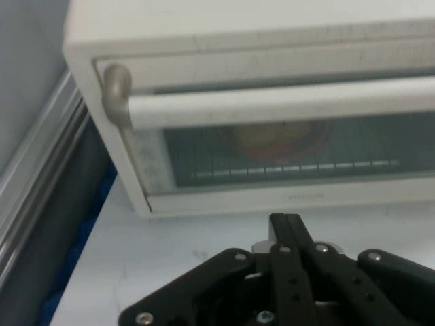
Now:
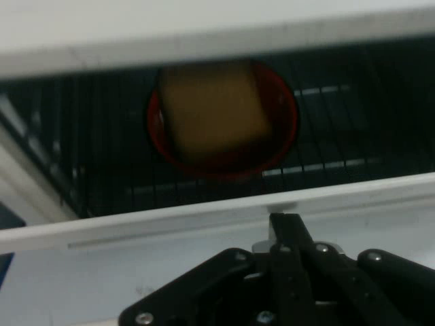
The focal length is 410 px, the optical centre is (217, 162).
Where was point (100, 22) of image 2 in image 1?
[211, 24]
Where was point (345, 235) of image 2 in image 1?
[368, 220]
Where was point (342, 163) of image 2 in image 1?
[367, 162]
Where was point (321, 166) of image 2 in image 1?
[349, 164]
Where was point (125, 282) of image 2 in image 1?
[184, 245]
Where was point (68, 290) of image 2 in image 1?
[138, 248]
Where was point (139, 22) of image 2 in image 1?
[236, 24]
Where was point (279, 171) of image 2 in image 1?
[313, 166]
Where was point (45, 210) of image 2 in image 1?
[137, 171]
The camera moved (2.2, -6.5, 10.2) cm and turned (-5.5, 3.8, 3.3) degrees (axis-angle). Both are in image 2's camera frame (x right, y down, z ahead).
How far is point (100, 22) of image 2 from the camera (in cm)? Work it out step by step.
Same point in image 1: (211, 24)
Lens distortion: small
With the camera's turn undone = (211, 24) rotated by (5.5, -3.8, -3.3) degrees = (174, -21)
Shift in x = 174 - 100 = 74 px
Pixels from centre = 174 - 217 = -43 px
Depth = (focal length * move right - pixels from centre * move ahead) / shift = (410 * 2.2 - (-43) * 10.2) / 74 = (902 - (-438.6)) / 74 = 1340.6 / 74 = 18.1 cm
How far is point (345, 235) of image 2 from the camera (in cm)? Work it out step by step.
Same point in image 1: (368, 220)
Lens distortion: small
With the camera's turn undone = (368, 220) rotated by (5.5, -3.8, -3.3) degrees = (339, 172)
Shift in y = 172 - 235 = -63 px
Pixels from centre = 172 - 162 = 10 px
Depth = (focal length * move down - pixels from centre * move ahead) / shift = (410 * (-6.5) - 10 * 10.2) / (-63) = (-2665 - 102) / (-63) = -2767 / (-63) = 43.9 cm
